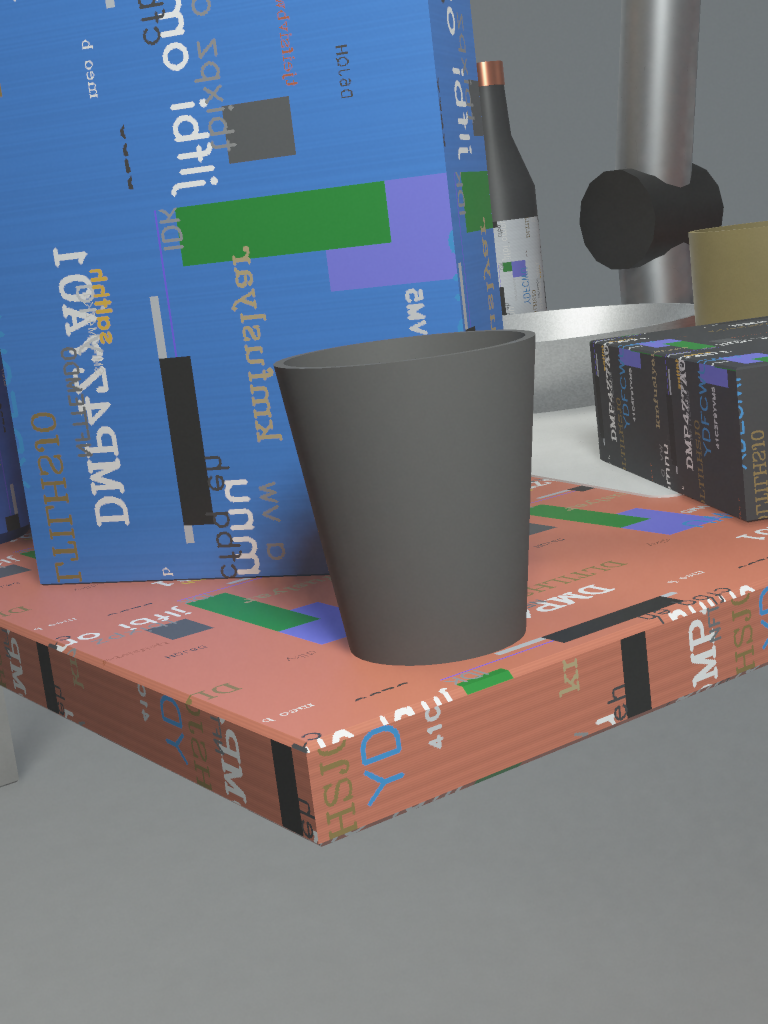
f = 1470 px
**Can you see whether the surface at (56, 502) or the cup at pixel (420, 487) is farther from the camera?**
The surface at (56, 502)

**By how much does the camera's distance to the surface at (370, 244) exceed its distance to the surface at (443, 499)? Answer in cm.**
~10.5 cm

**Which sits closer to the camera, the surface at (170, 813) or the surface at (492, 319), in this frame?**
The surface at (492, 319)

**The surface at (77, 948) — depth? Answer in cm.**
~215.5 cm

